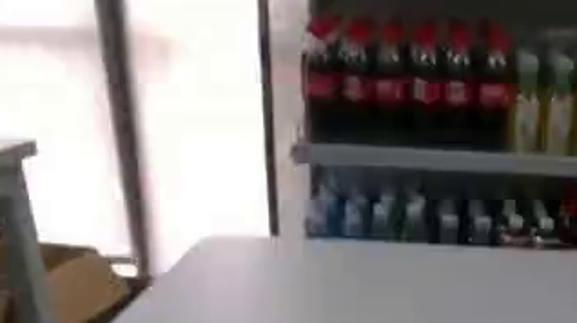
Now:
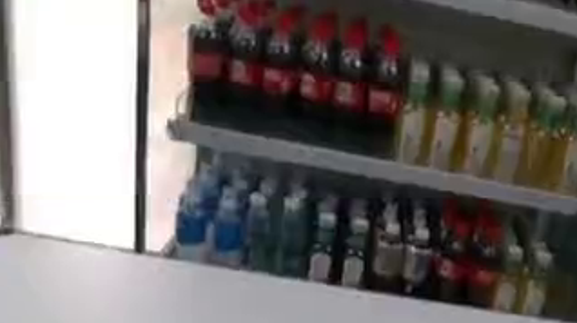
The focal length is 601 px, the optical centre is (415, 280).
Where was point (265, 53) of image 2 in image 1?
[376, 66]
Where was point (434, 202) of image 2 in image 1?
[551, 192]
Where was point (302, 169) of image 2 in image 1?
[415, 177]
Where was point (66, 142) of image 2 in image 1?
[188, 188]
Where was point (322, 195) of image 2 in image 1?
[439, 199]
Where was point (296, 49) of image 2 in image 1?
[404, 57]
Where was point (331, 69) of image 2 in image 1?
[439, 72]
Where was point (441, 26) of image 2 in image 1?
[536, 16]
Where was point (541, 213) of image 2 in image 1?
out of view
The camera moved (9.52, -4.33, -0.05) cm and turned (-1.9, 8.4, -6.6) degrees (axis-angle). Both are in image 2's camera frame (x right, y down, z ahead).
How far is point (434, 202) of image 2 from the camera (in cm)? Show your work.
Same point in image 1: (551, 192)
Lens distortion: small
With the camera's turn undone = (551, 192) rotated by (1.9, -8.4, 6.6) degrees = (471, 185)
Disparity in x = 471 - 434 = 37 px
Pixels from centre = 471 - 415 = 56 px
Depth = (focal length * move right - pixels from centre * move ahead) / disparity = (601 * 9.52 - 56 * (-0.05)) / 37 = (5721.52 - (-2.8)) / 37 = 5724.32 / 37 = 154.7 cm
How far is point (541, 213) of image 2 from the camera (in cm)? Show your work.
Same point in image 1: out of view, so can't triangulate
Depth by eye: about 155.7 cm
